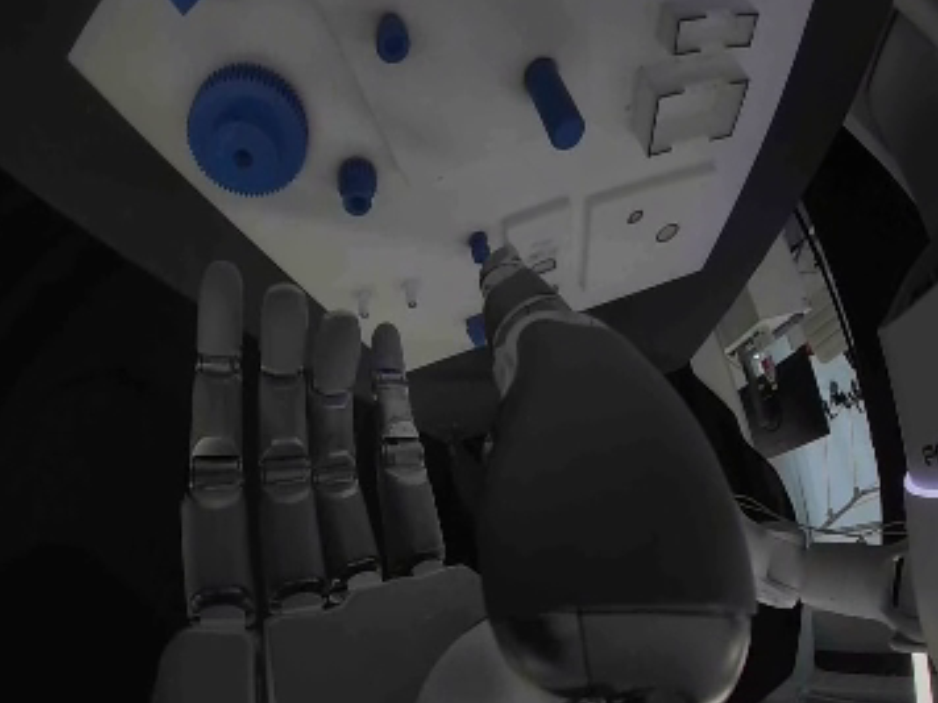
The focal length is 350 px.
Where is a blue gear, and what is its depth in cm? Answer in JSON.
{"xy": [243, 127], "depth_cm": 13.1}
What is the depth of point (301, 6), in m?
0.111
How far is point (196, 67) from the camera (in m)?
0.115
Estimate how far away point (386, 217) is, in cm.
22.5
